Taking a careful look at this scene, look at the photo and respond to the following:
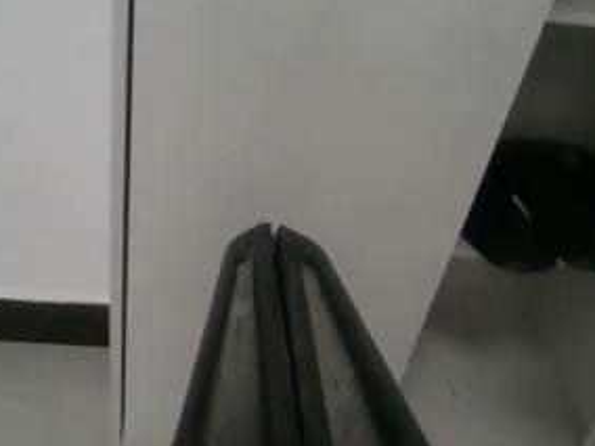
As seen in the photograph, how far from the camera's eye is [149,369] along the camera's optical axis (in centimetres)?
49.3

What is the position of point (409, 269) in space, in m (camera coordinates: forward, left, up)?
(0.481, -0.075, -0.032)

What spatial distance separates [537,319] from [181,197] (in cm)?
53.0

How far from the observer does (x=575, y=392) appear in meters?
0.720

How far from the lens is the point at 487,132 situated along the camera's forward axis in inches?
16.78

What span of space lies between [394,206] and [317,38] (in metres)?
0.125

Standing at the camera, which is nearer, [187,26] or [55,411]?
[187,26]

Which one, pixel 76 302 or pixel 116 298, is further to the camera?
pixel 76 302

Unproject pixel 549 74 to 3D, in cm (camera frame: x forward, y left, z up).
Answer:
(70.8, -24.1, 14.2)

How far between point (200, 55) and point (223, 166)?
2.70 inches

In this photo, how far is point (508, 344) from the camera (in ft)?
2.551

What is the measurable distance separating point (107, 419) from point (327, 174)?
46.0cm

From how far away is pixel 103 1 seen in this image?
596 millimetres

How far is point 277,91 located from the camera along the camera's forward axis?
38.1 cm

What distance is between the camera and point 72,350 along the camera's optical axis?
796 millimetres

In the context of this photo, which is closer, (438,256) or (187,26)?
(187,26)

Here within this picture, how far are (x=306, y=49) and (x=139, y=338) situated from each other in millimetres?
230

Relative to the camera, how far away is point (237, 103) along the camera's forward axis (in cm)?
38.2

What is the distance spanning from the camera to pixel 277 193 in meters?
0.422

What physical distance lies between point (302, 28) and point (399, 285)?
7.90 inches

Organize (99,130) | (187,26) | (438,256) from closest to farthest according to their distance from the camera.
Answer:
1. (187,26)
2. (438,256)
3. (99,130)

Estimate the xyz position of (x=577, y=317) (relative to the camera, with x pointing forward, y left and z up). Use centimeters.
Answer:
(73.0, -28.2, -9.7)

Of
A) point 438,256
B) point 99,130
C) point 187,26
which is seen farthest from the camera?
point 99,130
